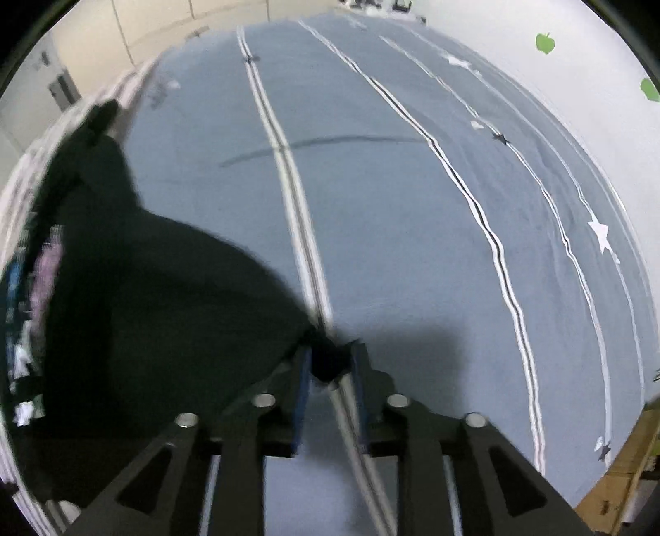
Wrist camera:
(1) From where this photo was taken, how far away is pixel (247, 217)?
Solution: ~223 mm
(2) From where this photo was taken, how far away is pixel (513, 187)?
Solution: ~271 mm
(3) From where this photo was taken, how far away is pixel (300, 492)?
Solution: ~139 mm
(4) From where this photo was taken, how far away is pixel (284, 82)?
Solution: ~328 mm
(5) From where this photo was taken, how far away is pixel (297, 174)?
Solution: ~247 mm
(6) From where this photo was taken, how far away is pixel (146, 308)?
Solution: ~157 mm
